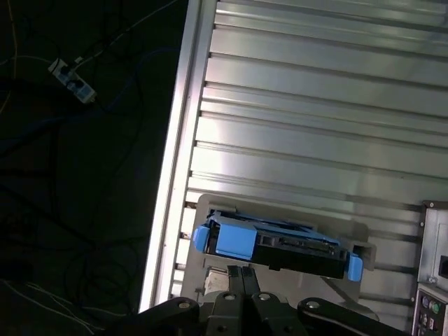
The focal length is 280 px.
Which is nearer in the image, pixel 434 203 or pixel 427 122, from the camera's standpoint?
pixel 434 203

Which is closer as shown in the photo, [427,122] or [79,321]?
[427,122]

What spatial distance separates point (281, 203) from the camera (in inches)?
14.02

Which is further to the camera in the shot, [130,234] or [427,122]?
[130,234]

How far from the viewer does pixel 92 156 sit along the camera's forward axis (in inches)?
47.12

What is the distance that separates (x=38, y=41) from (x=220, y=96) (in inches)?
49.79

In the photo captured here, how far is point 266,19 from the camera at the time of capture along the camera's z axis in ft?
1.204

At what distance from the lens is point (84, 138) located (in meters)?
1.199

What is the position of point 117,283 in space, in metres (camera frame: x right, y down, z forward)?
(-0.457, 0.484, 1.185)

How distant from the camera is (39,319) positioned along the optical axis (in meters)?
1.187

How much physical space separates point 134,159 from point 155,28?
592mm

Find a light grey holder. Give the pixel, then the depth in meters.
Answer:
[280, 210], 0.351 meters

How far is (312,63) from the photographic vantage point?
14.30 inches

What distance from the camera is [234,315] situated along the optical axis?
0.095m

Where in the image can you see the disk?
[280,245]

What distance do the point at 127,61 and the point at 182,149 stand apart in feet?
3.392

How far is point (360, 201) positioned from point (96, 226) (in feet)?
3.687

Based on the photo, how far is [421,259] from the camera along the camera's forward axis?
1.110ft

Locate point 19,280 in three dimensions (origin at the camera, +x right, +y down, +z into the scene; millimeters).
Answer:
(-887, 471, 1186)
